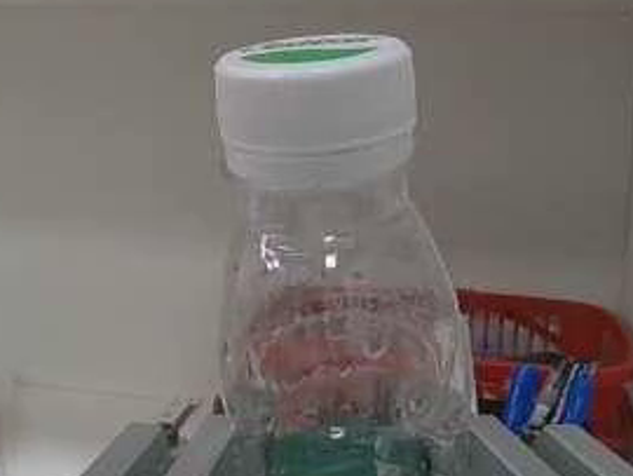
Camera distance of the point at (214, 29)? A rough figure will do.
Answer:
Somewhere near 725 millimeters.
how far away is the point at (587, 29) from the camera in this shot
A rough figure will do.
Answer:
About 669 millimeters from the camera.
distance camera the point at (587, 306)
A rough figure will do.
Answer:
The camera is 683 millimeters from the point at (587, 306).
How far is the point at (162, 327) from me, looking through this camera? A rough figure will do.
Answer:
777 millimeters or so.
Determine the distance from the point at (587, 306) to the point at (162, 327). A rough figure will do.
Answer:
The distance is about 343 millimeters.
How far into the scene is the point at (493, 31), counting from the camera? A rough figure will do.
Answer:
Looks like 683 millimeters.
